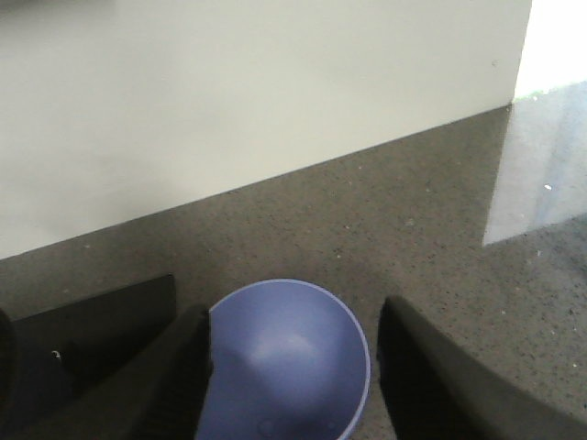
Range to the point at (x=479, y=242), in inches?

About 18.2in.

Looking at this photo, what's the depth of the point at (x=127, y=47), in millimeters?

About 433mm.

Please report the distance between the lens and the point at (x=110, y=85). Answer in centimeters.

About 45.1cm.

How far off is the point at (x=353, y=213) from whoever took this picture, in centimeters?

About 51.8cm.

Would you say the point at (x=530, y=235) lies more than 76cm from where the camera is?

No.

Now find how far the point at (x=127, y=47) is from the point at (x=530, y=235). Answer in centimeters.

About 43.7cm.

